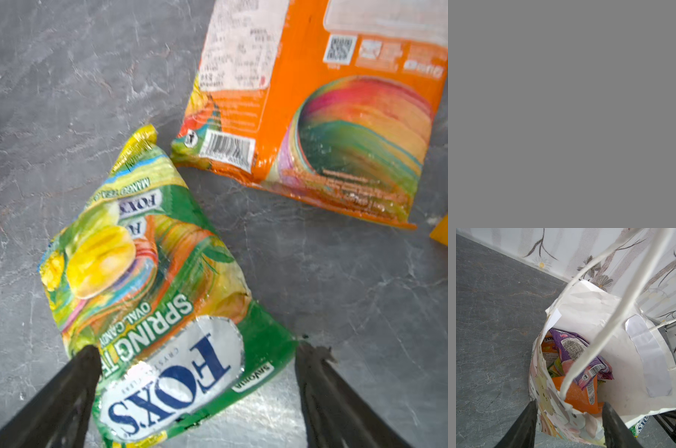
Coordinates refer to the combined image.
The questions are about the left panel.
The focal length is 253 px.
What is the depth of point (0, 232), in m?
0.238
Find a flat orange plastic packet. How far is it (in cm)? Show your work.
Pixel: (331, 117)
Edge pixels: (201, 56), (435, 114)
Size in pixels = √((435 - 201)² + (114 - 56)²) = 241 px
Physical size ≈ 12.2 cm
Distance = focal length × physical size / size in pixels = 253 × 12.2 / 241 = 12.8 cm
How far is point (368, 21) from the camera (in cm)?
11.4
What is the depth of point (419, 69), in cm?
11.0
